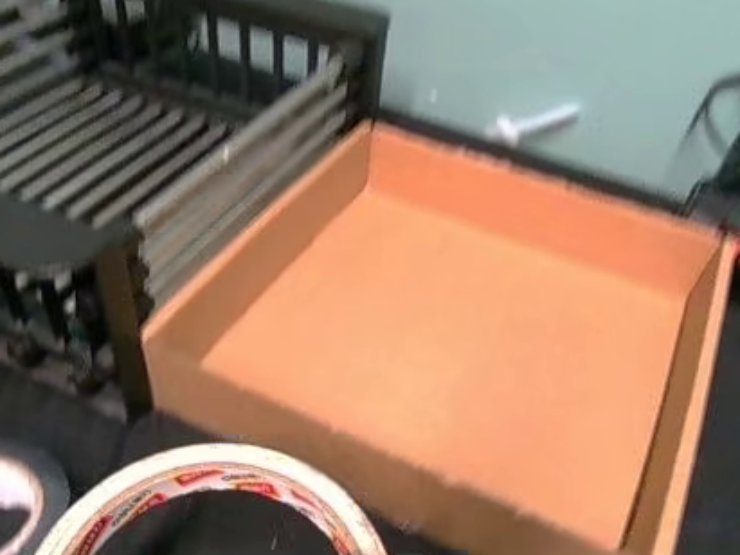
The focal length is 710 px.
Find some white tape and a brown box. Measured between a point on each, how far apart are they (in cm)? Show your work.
White tape: at (170, 474), depth ≈ 19.4 cm
Brown box: at (470, 334), depth ≈ 33.5 cm
Gap across the image ≈ 11.3 cm
Depth gap = 33.5 - 19.4 = 14.1 cm
Total distance = √(gap across the image² + depth gap²) = √(11.3² + 14.1²) = 18.1 cm
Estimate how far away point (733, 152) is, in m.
0.40
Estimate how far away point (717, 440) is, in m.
0.30
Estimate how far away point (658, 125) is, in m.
0.43
